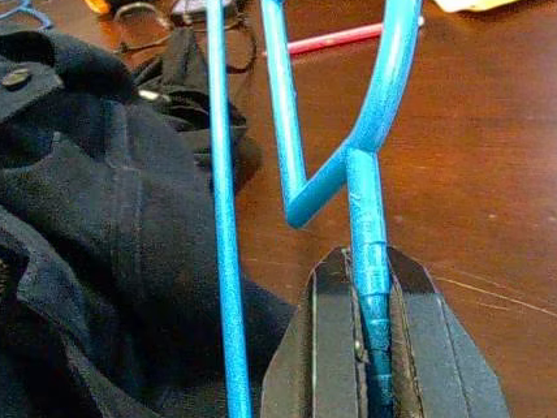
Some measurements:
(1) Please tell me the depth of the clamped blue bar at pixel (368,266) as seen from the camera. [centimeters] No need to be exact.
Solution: The depth is 9cm.
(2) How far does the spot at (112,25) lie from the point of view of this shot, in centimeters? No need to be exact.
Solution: Looks like 58cm.
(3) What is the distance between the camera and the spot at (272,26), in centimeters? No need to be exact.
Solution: Depth: 19cm.
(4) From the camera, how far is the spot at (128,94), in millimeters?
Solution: Depth: 276mm.
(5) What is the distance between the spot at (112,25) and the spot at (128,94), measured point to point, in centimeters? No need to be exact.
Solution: Just about 35cm.
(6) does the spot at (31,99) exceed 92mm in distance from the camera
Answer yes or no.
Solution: yes
